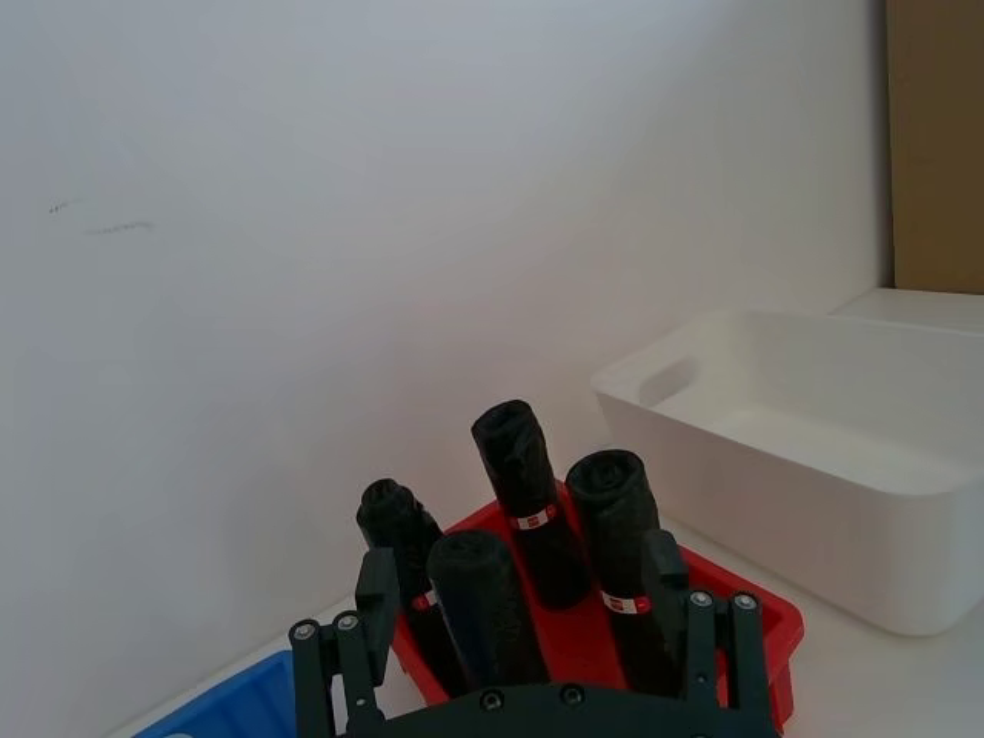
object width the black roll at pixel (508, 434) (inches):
1.5
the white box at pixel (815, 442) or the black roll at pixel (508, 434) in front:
black roll
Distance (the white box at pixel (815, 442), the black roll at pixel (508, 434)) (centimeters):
32.2
